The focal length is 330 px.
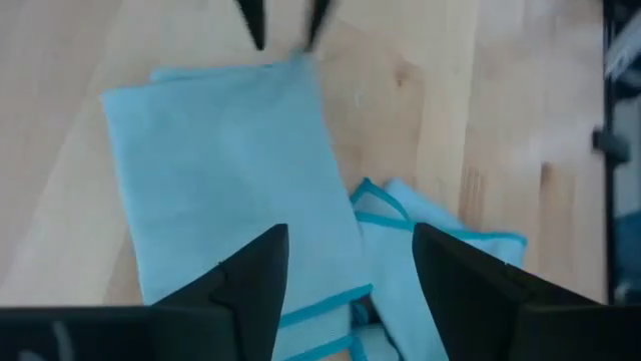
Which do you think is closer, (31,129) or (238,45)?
(31,129)

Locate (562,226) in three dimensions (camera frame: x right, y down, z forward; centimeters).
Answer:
(23.4, 4.1, 31.4)

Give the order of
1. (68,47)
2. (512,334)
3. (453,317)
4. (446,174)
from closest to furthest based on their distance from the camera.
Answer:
(512,334) → (453,317) → (68,47) → (446,174)

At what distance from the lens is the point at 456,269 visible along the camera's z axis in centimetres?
7.9

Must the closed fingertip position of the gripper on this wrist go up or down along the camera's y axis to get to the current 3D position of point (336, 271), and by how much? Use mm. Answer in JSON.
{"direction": "down", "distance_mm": 40}

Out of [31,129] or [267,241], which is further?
[31,129]

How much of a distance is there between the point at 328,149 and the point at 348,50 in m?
0.089

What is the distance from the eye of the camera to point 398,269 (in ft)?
0.734

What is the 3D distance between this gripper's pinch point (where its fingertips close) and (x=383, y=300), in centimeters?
12.3

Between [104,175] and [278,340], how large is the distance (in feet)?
0.482

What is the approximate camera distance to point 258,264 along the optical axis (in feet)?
0.245

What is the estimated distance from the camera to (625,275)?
0.323m

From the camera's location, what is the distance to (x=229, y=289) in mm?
63

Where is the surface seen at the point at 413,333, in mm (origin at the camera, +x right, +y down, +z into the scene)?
(57, 95, 205)

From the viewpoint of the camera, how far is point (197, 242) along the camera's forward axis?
205mm

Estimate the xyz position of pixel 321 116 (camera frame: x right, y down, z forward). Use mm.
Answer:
(-2, -51, 247)

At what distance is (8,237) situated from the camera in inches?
6.90

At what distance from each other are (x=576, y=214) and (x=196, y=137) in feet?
1.186

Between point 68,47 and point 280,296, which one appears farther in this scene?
point 68,47

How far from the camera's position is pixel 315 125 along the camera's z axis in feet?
0.802

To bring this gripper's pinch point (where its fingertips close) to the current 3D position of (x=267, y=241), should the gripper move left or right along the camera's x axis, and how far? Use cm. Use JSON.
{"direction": "left", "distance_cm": 2.5}

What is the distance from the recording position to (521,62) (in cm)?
33.3

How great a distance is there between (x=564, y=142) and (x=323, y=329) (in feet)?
1.024

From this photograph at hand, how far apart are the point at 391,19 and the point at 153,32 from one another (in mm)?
193

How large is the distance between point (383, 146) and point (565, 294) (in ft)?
0.678

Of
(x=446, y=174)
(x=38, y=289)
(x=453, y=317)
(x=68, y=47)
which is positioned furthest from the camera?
(x=446, y=174)

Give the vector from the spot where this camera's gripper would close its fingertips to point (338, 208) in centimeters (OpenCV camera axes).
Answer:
(0.0, -0.2, 12.2)
